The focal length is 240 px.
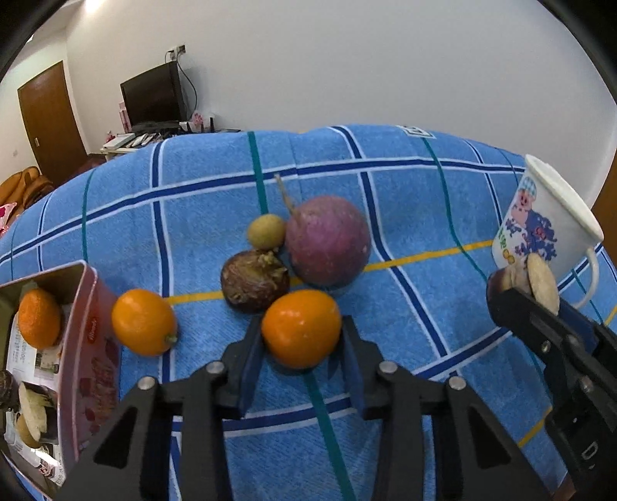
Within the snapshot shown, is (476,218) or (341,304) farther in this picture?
(476,218)

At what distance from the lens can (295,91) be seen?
0.936 metres

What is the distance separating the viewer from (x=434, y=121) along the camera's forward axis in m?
0.763

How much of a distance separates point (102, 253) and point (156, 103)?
1.691 m

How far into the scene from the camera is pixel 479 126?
65.8cm

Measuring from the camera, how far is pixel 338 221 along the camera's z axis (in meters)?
0.117

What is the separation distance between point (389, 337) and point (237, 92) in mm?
1421

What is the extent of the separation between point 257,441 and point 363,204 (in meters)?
0.162

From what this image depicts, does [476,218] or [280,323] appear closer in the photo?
[280,323]

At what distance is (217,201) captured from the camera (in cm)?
15.2

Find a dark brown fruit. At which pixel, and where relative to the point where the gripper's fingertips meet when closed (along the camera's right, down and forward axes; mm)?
[253,281], offset (-25, -26, -7)

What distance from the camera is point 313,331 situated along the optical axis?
0.096m

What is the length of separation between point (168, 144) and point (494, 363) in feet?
0.933

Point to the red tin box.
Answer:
(90, 335)

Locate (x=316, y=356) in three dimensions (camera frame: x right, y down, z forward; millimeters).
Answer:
(6, 40, 96)

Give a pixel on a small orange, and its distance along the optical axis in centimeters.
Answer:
[300,327], 9.5 centimeters

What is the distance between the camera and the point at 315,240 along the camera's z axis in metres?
0.116

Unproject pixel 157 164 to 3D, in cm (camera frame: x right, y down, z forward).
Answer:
(-11.1, -7.6, 14.4)

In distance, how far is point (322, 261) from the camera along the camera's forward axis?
0.389 feet

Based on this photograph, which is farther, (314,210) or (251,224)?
(251,224)
